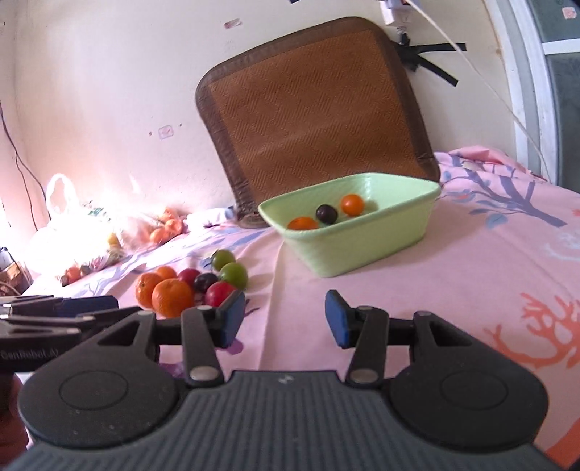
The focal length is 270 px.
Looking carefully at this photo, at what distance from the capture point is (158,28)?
0.401 metres

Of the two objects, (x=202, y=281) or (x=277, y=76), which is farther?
(x=277, y=76)

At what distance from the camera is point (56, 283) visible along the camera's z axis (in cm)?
40.1

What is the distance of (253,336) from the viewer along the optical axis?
0.619 ft

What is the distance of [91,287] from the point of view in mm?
351

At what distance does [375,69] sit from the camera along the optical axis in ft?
1.272

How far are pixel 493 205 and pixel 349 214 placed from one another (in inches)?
7.82

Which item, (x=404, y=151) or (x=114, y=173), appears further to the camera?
(x=114, y=173)

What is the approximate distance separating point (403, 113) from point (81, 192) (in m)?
0.775

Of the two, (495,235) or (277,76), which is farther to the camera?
(277,76)

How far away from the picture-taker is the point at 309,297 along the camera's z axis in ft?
0.713

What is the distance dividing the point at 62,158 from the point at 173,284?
2.091ft

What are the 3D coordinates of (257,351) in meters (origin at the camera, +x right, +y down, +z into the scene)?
(-0.017, 0.082, 0.172)

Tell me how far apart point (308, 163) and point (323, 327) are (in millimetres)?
348

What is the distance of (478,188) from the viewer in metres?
0.325

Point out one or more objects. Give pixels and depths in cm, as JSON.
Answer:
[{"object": "pink floral cloth", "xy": [489, 261], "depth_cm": 18.2}]

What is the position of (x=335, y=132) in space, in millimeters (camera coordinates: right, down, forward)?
(90, -172, 441)

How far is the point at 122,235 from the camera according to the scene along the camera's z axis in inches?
17.29
